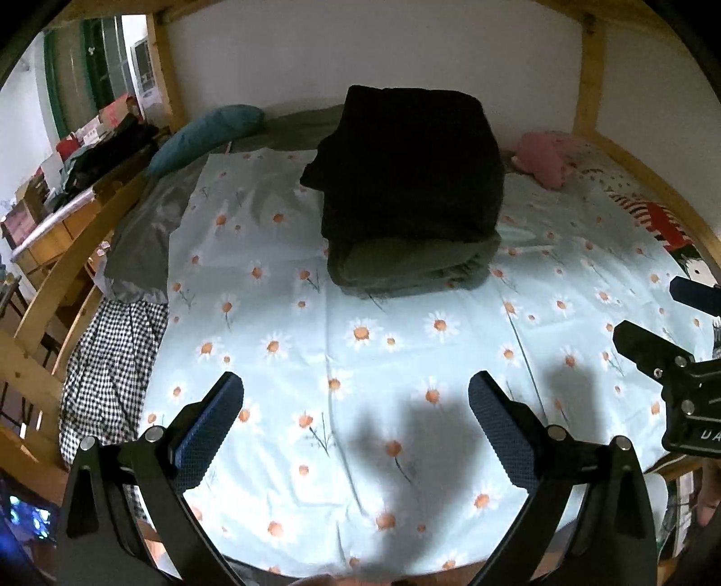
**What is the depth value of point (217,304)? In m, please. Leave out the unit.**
0.504

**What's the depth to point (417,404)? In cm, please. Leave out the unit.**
36.2

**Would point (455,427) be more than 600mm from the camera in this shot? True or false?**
False

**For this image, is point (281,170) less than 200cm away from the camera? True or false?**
True

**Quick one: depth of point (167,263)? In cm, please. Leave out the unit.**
55.6

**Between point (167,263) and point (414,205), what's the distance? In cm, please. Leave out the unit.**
57.7

